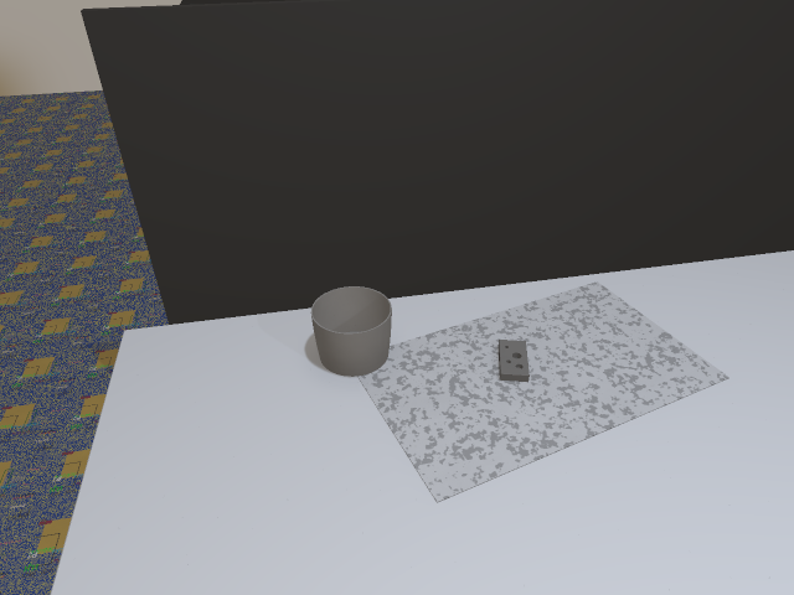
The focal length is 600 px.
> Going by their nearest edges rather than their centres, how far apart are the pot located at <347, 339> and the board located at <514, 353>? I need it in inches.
6.4in
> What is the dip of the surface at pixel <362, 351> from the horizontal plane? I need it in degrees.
86 deg
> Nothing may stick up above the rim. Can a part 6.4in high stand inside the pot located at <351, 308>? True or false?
false
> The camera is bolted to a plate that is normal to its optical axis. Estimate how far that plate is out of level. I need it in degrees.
55 deg
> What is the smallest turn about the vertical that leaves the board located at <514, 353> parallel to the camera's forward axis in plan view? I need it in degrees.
6 deg
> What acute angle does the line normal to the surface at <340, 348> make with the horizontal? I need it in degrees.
3 deg
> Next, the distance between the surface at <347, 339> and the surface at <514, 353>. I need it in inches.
9.9in
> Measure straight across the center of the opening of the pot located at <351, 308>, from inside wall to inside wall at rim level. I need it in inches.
4.4in
